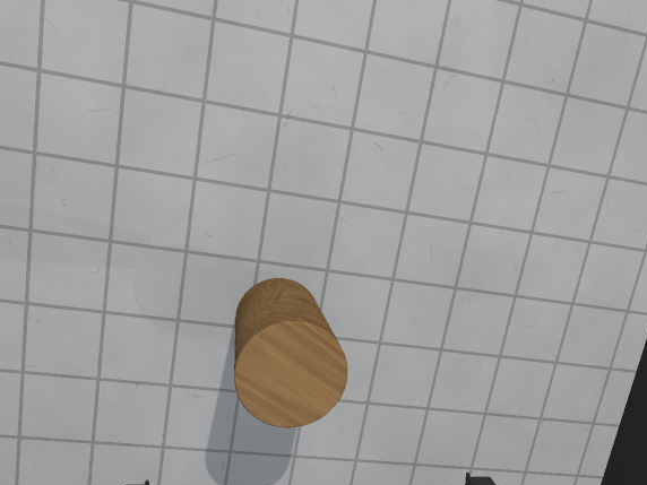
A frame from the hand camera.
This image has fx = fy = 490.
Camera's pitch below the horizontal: 77°
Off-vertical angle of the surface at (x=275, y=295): 0°
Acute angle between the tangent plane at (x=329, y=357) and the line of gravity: 90°
